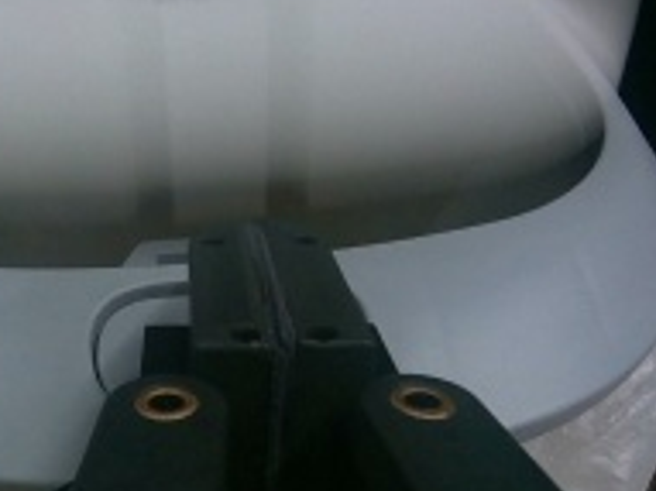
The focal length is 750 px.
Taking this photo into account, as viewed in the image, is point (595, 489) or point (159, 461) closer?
point (159, 461)

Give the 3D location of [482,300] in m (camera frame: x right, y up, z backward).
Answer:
(0.022, -0.008, -0.117)

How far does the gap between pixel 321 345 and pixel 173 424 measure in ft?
0.061

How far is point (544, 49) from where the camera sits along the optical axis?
198 mm

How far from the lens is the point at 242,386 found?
79mm

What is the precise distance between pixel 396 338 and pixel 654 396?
57 mm

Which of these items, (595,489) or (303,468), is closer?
(303,468)

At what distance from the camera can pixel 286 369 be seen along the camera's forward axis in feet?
0.261

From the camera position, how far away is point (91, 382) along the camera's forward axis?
0.085 m

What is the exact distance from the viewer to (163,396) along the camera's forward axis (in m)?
0.072

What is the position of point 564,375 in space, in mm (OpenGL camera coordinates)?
(34, -19, -118)

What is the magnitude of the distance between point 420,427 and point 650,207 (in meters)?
0.095

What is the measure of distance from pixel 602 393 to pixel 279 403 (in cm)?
6.1

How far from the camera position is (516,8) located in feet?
0.667

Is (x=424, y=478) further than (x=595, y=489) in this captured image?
No

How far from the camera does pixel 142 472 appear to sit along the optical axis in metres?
0.062

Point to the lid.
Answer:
(194,108)

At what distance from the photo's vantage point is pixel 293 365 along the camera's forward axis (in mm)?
79
